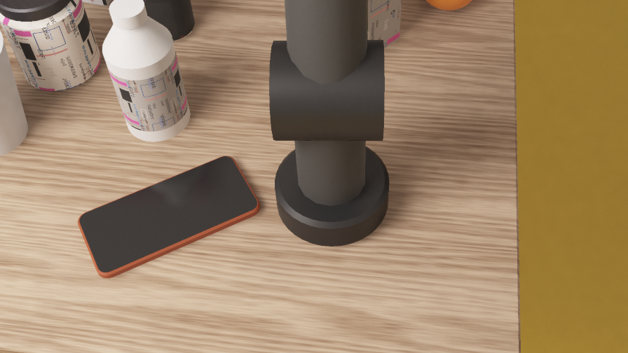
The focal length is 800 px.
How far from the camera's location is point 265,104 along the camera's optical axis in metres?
0.799

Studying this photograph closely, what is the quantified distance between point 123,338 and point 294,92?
248 mm

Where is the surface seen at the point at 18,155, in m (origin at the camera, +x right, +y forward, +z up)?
(-0.285, 0.770, 0.021)

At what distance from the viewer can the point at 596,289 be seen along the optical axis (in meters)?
1.497

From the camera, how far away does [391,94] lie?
31.47 inches

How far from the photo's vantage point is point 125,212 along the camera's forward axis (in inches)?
28.06

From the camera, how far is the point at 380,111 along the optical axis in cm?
57.2

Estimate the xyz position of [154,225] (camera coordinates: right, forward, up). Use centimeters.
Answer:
(-14.0, 70.3, -4.3)

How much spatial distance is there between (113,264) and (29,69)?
24.2 cm

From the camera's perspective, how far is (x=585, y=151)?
5.581 feet

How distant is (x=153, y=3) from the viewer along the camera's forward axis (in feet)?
2.670

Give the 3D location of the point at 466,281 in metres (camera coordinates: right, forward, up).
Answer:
(0.127, 0.665, -0.088)

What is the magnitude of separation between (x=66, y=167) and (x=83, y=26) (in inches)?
5.61

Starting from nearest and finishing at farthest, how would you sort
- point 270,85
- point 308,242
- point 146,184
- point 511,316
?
point 270,85 → point 511,316 → point 308,242 → point 146,184

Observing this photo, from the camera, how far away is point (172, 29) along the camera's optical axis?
0.841 meters

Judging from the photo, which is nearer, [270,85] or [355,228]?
[270,85]

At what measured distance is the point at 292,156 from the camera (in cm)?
71.0

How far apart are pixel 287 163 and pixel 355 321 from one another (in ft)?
0.502

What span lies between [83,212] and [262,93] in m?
0.212

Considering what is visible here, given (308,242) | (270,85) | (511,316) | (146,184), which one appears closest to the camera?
(270,85)

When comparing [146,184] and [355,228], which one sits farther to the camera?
[146,184]

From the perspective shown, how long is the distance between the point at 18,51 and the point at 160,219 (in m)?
0.232
